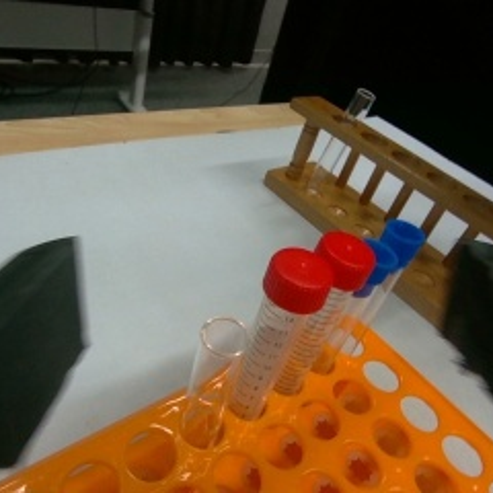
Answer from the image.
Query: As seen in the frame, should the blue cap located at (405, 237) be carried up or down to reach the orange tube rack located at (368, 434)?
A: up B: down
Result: B
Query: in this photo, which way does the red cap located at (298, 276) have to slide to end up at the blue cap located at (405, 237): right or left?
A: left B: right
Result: B
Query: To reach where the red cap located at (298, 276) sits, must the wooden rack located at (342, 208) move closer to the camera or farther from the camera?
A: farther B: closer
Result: B
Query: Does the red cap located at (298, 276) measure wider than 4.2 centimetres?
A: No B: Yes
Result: A
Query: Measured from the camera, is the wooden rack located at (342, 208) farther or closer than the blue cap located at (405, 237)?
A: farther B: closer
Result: A
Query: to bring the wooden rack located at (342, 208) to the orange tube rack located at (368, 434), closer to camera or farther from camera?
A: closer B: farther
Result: A
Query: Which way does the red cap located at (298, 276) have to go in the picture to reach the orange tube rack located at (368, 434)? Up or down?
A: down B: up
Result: A
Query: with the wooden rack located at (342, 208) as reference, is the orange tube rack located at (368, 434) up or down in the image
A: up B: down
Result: B
